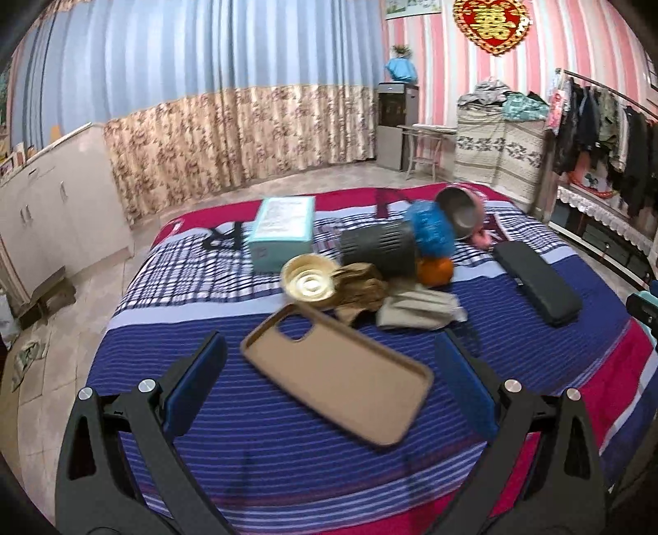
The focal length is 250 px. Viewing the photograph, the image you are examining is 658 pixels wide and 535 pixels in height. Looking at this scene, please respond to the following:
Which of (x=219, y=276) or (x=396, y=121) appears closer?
(x=219, y=276)

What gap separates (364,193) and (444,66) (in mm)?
2651

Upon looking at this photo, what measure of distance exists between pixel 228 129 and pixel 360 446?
2328mm

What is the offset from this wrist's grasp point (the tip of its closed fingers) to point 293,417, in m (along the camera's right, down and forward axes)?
(-0.025, 0.076, 0.025)

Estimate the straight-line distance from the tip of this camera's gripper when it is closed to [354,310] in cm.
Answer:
9.8

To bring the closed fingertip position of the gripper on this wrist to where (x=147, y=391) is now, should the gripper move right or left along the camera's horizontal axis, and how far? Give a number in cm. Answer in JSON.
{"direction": "left", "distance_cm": 5.6}

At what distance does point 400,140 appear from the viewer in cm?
244.5

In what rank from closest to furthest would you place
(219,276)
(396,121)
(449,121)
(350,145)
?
(219,276)
(449,121)
(396,121)
(350,145)

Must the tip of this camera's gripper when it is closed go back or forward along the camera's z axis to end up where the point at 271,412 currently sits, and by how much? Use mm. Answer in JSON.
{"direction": "forward", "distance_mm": 27}

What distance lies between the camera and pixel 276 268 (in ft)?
0.945

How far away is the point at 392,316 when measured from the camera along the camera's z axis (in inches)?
8.68

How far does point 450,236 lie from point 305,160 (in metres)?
2.513

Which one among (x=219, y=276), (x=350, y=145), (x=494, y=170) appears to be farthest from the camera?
(x=350, y=145)

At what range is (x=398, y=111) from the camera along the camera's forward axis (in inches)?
91.77

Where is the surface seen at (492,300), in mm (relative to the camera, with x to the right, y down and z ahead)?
(185, 44, 243)

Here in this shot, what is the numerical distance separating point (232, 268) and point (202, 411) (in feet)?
0.581

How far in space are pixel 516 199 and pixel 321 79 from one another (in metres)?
2.135

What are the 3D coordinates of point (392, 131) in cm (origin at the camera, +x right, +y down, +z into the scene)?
(69.6, -142.0, 246.5)

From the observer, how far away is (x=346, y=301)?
237 millimetres

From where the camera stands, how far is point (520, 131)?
4.281 feet

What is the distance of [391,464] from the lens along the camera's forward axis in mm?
124

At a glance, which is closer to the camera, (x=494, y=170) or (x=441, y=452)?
(x=441, y=452)

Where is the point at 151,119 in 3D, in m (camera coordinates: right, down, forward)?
(-1.401, -1.127, 1.411)

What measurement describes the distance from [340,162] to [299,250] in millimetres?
2719

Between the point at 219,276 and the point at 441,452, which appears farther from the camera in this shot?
the point at 219,276

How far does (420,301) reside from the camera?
22.6 cm

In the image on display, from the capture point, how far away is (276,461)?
12.7cm
